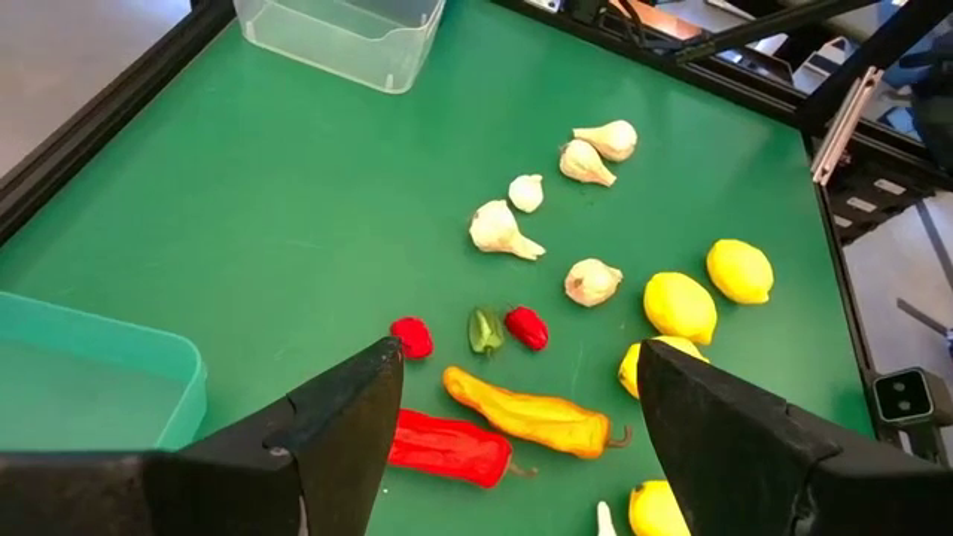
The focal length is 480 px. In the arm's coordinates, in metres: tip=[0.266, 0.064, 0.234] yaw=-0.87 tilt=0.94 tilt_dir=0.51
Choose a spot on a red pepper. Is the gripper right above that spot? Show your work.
Red pepper: pixel (527, 328)
Spot straight below the gripper: (405, 501)
Gap right in the picture ~ 0.084 m
Gap up in the picture ~ 0.126 m
Picture right, in the arm's axes = (cos(yaw), sin(yaw)) = (cos(-0.87), sin(-0.87)) = (0.645, -0.764)
Picture up, in the arm's axes = (-sin(yaw), cos(yaw)) = (0.764, 0.645)
Move = gap right * picture right + gap up * picture up = 0.084 * (0.645, -0.764) + 0.126 * (0.764, 0.645) = (0.150, 0.017) m
Target = tip + move = (0.266, 0.064) + (0.150, 0.017) = (0.416, 0.081) m
Length of the move = sqrt(0.150**2 + 0.017**2) = 0.151 m
Lined up (within 0.02 m)? 0.151 >= 0.02, so no
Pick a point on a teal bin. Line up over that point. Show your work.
Teal bin: pixel (100, 374)
Spot straight below the gripper: (405, 501)
Gap right in the picture ~ -0.195 m
Gap up in the picture ~ 0.064 m
Picture right, in the arm's axes = (cos(yaw), sin(yaw)) = (cos(-0.87), sin(-0.87)) = (0.645, -0.764)
Picture up, in the arm's axes = (-sin(yaw), cos(yaw)) = (0.764, 0.645)
Move = gap right * picture right + gap up * picture up = -0.195 * (0.645, -0.764) + 0.064 * (0.764, 0.645) = (-0.077, 0.190) m
Target = tip + move = (0.266, 0.064) + (-0.077, 0.190) = (0.189, 0.254) m
Length of the move = sqrt((-0.077)**2 + 0.190**2) = 0.205 m
Lined up already (within 0.02 m)? 0.205 >= 0.02, so no
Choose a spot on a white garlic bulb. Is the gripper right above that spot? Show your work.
White garlic bulb: pixel (581, 163)
Spot straight below the gripper: (405, 501)
Gap right in the picture ~ 0.150 m
Gap up in the picture ~ 0.316 m
Picture right, in the arm's axes = (cos(yaw), sin(yaw)) = (cos(-0.87), sin(-0.87)) = (0.645, -0.764)
Picture up, in the arm's axes = (-sin(yaw), cos(yaw)) = (0.764, 0.645)
Move = gap right * picture right + gap up * picture up = 0.150 * (0.645, -0.764) + 0.316 * (0.764, 0.645) = (0.338, 0.089) m
Target = tip + move = (0.266, 0.064) + (0.338, 0.089) = (0.604, 0.153) m
Length of the move = sqrt(0.338**2 + 0.089**2) = 0.350 m
Lined up (within 0.02 m)? 0.350 >= 0.02, so no
